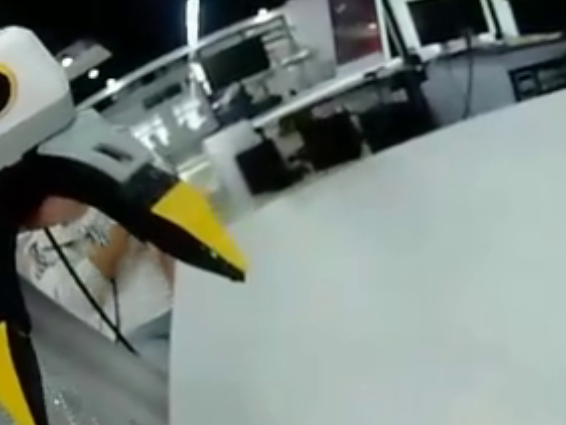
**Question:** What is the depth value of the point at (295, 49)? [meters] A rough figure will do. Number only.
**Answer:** 4.51

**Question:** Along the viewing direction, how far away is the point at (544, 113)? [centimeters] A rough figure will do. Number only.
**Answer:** 51

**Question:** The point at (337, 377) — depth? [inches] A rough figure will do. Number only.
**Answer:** 8

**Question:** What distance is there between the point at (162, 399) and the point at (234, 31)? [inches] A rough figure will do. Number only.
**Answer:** 193

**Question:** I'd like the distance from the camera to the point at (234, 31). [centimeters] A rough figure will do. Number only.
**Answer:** 461

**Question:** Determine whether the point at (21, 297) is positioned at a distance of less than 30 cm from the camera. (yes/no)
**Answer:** yes

